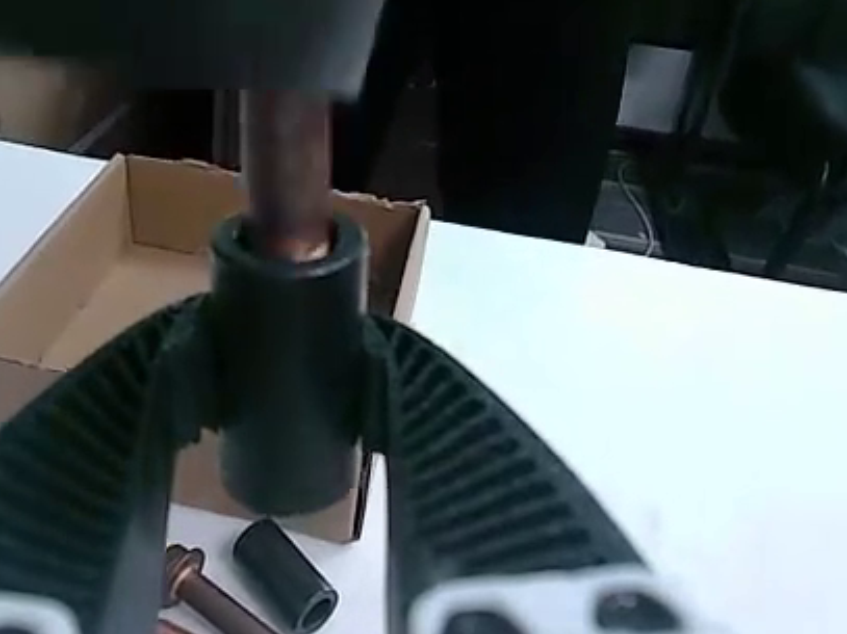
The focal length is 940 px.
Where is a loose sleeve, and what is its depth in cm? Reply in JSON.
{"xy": [286, 576], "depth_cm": 29.3}
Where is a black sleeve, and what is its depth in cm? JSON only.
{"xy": [290, 368], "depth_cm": 12.1}
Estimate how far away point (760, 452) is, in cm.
37.6
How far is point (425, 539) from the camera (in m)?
0.088
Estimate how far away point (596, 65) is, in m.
0.898
